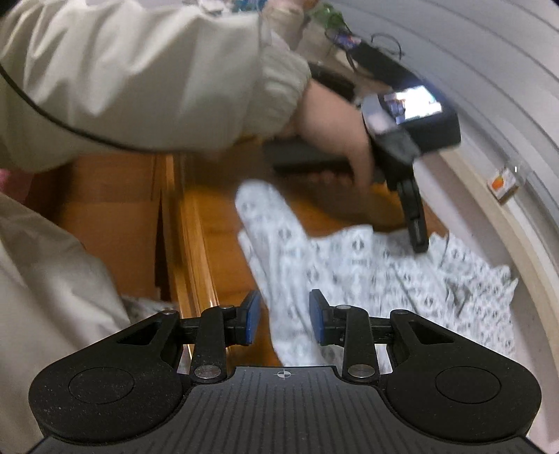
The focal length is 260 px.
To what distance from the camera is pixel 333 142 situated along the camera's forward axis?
205mm

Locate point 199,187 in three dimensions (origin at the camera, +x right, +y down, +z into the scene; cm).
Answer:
(-7.8, -4.4, 22.1)

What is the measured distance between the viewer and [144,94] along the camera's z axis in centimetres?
13.6

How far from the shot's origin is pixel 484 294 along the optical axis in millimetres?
292

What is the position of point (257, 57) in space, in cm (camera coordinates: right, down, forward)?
(-2.1, -13.0, 15.5)

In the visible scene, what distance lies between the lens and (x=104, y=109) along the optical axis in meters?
0.129

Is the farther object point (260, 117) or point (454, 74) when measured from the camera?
point (454, 74)

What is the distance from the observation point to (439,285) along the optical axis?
0.890 feet

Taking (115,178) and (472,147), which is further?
(115,178)

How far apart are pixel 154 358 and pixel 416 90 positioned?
0.254 m

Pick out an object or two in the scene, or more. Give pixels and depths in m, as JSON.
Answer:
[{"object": "sleeve", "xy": [279, 251], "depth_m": 0.186}]

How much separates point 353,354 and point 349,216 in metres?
0.228

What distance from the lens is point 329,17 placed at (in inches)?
18.60

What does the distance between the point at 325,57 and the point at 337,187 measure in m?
0.499

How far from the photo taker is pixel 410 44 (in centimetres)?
48.7

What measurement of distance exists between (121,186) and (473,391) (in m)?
1.151

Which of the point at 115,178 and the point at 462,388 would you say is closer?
the point at 462,388

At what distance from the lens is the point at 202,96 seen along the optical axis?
15.5 centimetres
